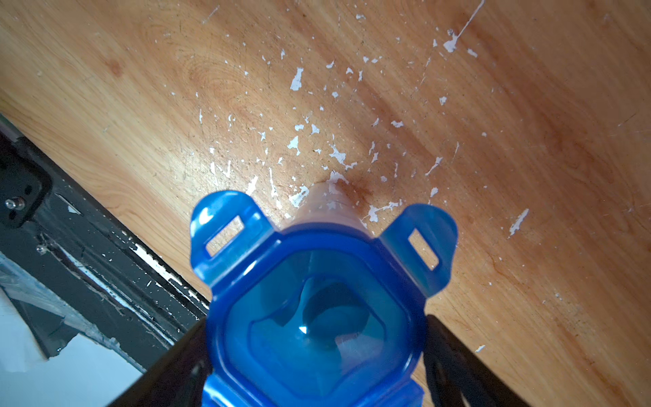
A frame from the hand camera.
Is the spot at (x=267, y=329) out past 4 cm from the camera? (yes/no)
Yes.

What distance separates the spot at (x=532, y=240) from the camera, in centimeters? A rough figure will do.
Approximately 23 cm.

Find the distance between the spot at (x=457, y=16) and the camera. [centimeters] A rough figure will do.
Approximately 20 cm.

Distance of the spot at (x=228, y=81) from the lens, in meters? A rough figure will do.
Approximately 0.21 m.

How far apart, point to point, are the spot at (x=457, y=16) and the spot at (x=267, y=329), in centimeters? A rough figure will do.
Approximately 26 cm.

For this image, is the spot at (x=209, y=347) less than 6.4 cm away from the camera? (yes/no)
No.

